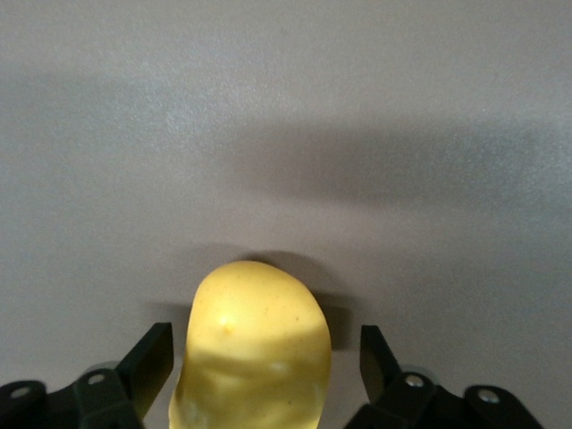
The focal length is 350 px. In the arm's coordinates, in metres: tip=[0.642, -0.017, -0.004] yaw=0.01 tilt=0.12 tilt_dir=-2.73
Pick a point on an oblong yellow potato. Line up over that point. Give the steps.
Oblong yellow potato: at (255, 373)
Spot straight below the gripper: (267, 349)
Gap right in the picture ≈ 0.004 m
Gap up in the picture ≈ 0.017 m (as if seen from straight overhead; perspective puts the point's pixel below the landing spot)
Picture right, in the arm's axes = (cos(yaw), sin(yaw)) = (cos(0.01), sin(0.01)) = (1.000, 0.010)
Picture up, in the arm's axes = (-sin(yaw), cos(yaw)) = (-0.010, 1.000)
Move = gap right × picture right + gap up × picture up = 0.004 × (1.000, 0.010) + 0.017 × (-0.010, 1.000) = (0.004, 0.017) m
Target = tip + move = (0.642, -0.017) + (0.004, 0.017) = (0.646, 0.000) m
Length of the move = √(0.004² + 0.017²) = 0.017 m
Lined up before the move (within 0.02 m)? 0.017 < 0.02, so yes
